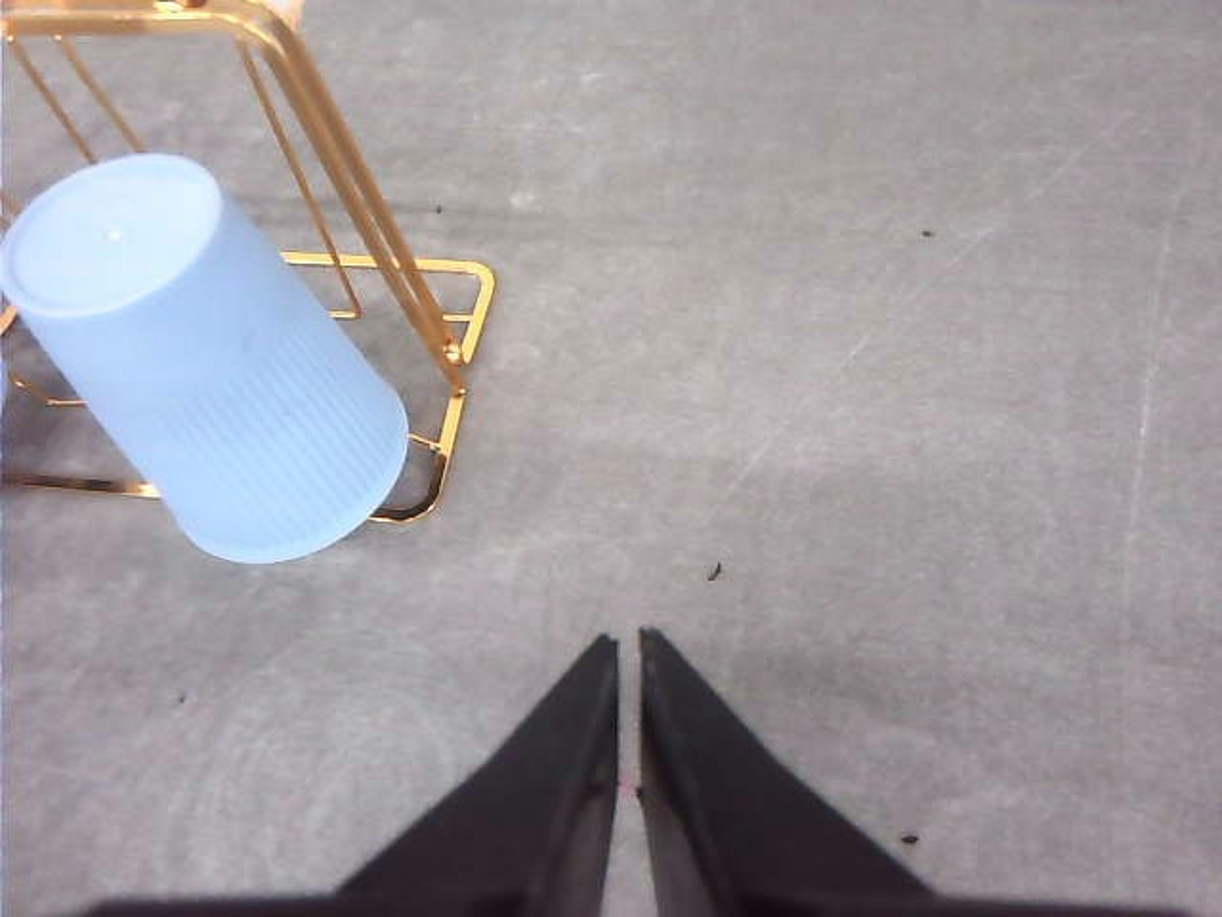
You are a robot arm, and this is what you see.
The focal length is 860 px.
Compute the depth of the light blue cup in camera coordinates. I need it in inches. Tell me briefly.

Around 9.6 inches.

